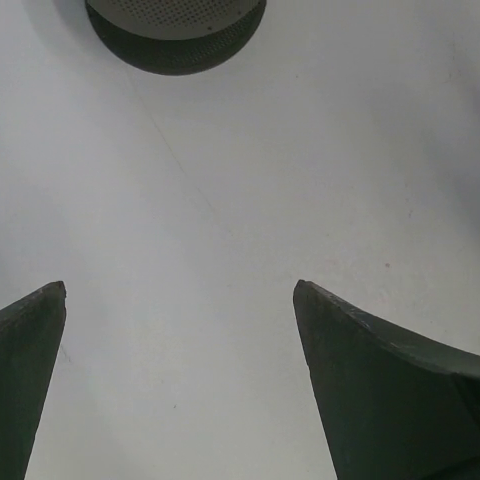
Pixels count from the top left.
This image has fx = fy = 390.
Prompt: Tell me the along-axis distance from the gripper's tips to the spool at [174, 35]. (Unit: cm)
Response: 28.6 cm

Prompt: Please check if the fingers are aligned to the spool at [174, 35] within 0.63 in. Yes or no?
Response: no

